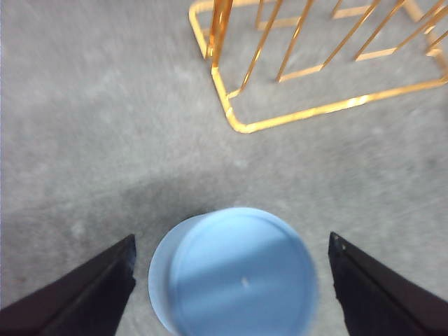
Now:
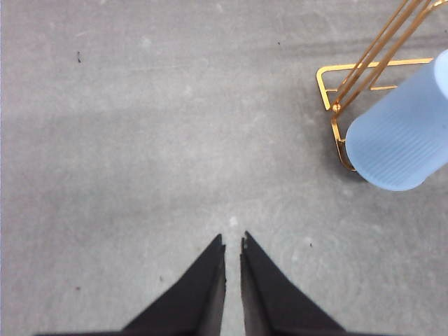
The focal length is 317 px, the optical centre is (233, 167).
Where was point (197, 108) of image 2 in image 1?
[14, 71]
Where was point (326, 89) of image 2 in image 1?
[203, 33]
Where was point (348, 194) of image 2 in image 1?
[242, 165]
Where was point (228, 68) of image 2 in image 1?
[62, 13]
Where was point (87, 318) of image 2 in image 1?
out of view
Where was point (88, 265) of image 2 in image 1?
out of view
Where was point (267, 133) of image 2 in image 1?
[125, 96]
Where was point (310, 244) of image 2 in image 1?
hidden
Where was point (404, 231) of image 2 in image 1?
[316, 202]
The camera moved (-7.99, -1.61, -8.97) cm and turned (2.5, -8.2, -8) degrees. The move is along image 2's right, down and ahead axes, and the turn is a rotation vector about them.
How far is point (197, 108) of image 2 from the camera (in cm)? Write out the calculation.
Match in image 1: (14, 71)
Lens distortion: small
Corrected for the turn = (14, 71) rotated by (-2.5, 8.2, 8) degrees = (90, 69)
Disparity in x = 90 - 197 = -107 px
Pixels from centre = 90 - 233 = -143 px
Depth = (focal length · move right - pixels from centre · move ahead) / disparity = (317 · (-7.99) - (-143) · (-8.97)) / (-107) = (-2532.83 - 1282.71) / (-107) = -3815.54 / (-107) = 35.7 cm
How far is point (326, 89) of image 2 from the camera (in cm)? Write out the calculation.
Match in image 1: (203, 33)
Lens distortion: small
Corrected for the turn = (203, 33) rotated by (-2.5, 8.2, 8) degrees = (266, 49)
Disparity in x = 266 - 326 = -60 px
Pixels from centre = 266 - 233 = 33 px
Depth = (focal length · move right - pixels from centre · move ahead) / disparity = (317 · (-7.99) - 33 · (-8.97)) / (-60) = (-2532.83 - (-296.01)) / (-60) = -2236.82 / (-60) = 37.3 cm
